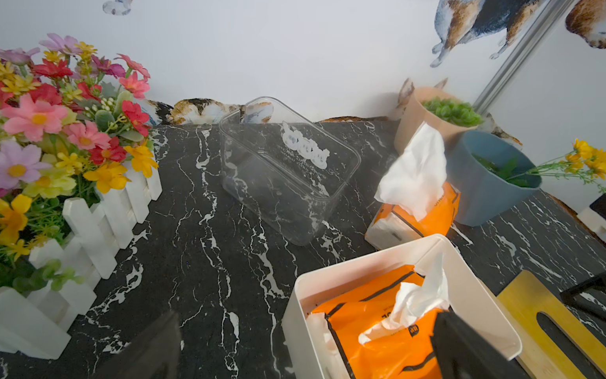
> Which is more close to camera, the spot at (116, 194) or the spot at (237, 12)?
the spot at (116, 194)
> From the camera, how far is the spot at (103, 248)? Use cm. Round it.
28 centimeters, roughly.
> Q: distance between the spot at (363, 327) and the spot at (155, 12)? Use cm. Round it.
That's roughly 47 centimeters.
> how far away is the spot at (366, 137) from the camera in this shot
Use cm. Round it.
Depth: 60 centimeters.
